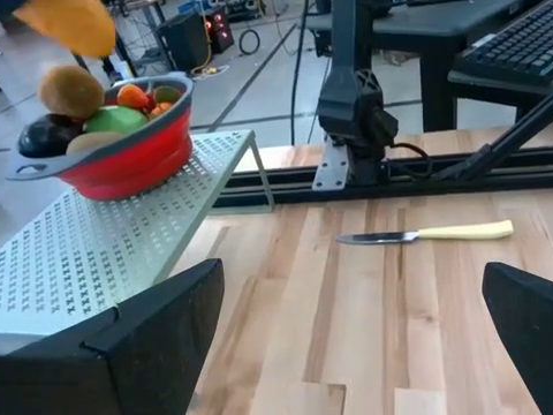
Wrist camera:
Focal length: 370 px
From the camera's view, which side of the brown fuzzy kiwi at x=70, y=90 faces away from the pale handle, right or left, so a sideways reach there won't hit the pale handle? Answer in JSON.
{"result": "left"}

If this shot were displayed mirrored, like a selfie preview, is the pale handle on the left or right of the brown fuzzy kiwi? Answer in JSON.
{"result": "left"}

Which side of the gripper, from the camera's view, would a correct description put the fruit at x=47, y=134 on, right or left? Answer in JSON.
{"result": "left"}

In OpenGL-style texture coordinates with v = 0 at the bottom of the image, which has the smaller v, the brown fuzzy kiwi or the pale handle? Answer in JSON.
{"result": "the pale handle"}

